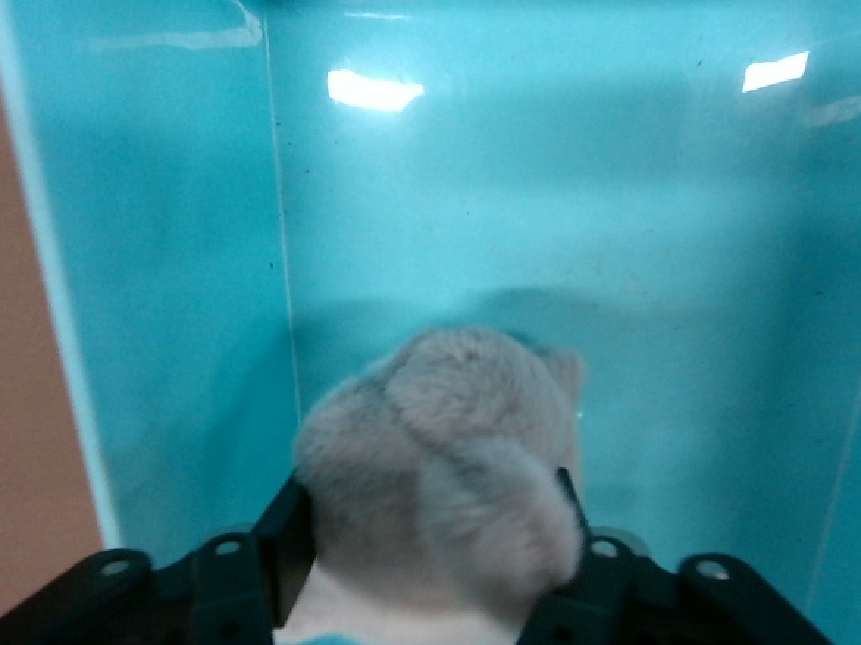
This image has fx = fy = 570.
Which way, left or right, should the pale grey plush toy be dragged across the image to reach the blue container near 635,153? right
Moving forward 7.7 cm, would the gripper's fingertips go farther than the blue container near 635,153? yes
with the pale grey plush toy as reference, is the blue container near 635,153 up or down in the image up
